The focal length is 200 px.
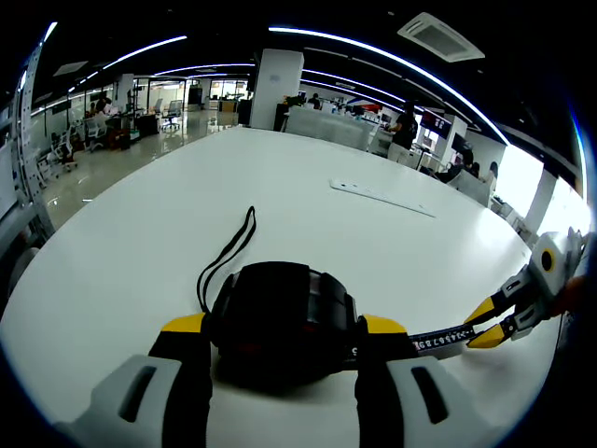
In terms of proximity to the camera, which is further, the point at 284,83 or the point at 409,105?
the point at 284,83

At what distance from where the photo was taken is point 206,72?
4322 mm

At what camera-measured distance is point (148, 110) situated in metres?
3.632

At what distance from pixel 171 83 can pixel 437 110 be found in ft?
27.315

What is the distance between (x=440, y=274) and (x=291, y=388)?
0.884 feet

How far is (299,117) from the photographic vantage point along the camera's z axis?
943mm

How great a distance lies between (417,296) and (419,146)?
3.738 m

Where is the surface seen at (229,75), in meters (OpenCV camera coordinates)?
(-1.910, -4.613, 4.444)

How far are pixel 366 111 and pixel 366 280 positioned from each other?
257.88 inches

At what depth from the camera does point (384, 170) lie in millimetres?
677

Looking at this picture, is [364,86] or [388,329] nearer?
[388,329]

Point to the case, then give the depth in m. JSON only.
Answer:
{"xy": [284, 322], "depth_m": 0.072}

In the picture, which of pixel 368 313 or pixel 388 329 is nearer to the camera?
pixel 388 329

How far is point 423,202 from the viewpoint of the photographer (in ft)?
1.619

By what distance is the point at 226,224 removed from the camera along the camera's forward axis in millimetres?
248

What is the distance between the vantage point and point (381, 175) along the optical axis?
597 millimetres

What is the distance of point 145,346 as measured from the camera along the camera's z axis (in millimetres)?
102

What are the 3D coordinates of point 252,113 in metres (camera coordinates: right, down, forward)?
(-1.071, -3.003, 4.516)
